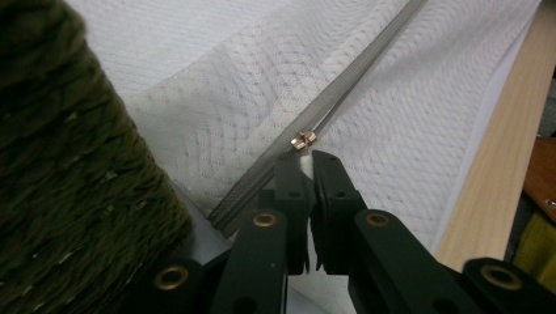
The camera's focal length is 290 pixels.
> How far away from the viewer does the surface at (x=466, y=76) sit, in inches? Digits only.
8
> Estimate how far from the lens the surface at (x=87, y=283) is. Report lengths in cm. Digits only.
8
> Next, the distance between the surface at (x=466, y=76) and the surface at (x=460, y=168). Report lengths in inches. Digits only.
3
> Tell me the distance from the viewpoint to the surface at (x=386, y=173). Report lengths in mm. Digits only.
161
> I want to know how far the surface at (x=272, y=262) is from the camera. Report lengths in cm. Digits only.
6
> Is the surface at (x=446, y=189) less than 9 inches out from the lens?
yes
